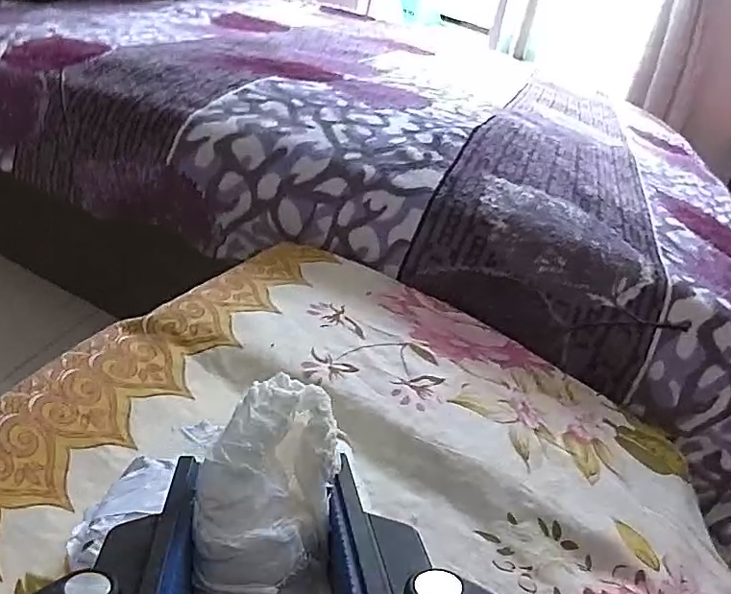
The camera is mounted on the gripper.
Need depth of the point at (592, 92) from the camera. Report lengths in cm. 165.1cm.
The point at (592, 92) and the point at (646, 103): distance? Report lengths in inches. 26.1in.
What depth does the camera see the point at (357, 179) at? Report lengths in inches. 23.7in.
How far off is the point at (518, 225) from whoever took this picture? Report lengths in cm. 57.4cm.
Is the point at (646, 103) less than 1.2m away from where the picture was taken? No.
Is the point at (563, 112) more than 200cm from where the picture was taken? No.
